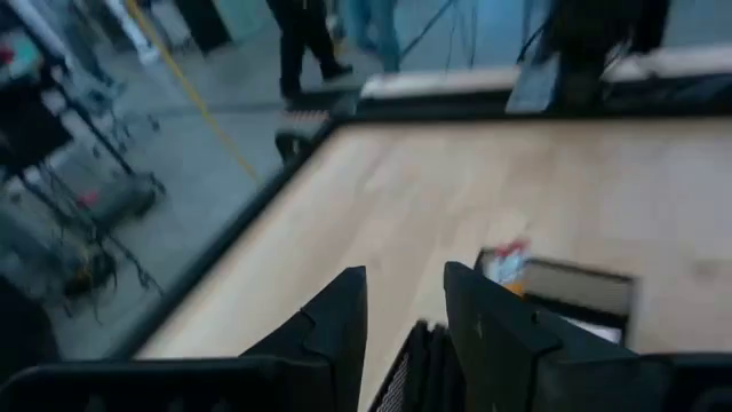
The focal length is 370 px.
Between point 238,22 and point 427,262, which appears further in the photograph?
point 238,22

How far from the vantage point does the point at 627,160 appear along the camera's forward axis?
38.9cm

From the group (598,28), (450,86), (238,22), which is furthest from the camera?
(238,22)

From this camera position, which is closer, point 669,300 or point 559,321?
point 559,321

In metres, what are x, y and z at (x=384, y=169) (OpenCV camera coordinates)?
(0.022, -0.055, 0.512)

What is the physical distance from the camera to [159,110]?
4.245m

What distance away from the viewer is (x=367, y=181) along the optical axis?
1.657 feet

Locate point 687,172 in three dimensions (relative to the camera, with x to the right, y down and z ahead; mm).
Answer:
(308, -36, 354)

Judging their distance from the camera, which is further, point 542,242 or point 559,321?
point 542,242

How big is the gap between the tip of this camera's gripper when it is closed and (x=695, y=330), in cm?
26.7

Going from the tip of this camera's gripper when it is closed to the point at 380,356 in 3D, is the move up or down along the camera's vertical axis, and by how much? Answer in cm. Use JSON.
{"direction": "down", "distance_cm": 10.3}

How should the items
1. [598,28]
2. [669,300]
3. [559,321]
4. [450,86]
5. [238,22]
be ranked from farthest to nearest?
[238,22], [450,86], [598,28], [669,300], [559,321]

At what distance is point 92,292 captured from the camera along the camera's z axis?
2049mm

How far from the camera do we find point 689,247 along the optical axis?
0.298m

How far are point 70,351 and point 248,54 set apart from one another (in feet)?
13.955

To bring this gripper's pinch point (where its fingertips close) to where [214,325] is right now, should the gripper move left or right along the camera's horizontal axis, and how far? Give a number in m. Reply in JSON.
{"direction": "left", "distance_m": 0.174}

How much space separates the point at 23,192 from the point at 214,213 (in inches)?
58.89

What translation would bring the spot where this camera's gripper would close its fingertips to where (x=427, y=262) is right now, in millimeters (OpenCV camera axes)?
(48, 33, 260)

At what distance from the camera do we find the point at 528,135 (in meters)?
0.474

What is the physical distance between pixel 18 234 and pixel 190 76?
3.449m

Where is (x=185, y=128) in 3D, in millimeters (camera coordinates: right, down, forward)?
(-1802, -797, 3619)

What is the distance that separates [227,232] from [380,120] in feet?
0.988

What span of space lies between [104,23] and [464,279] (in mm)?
5770

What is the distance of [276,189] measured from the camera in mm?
548

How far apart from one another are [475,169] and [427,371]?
312 millimetres

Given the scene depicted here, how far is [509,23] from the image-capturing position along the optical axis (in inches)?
113.65

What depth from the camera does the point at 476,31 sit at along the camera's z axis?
9.814ft
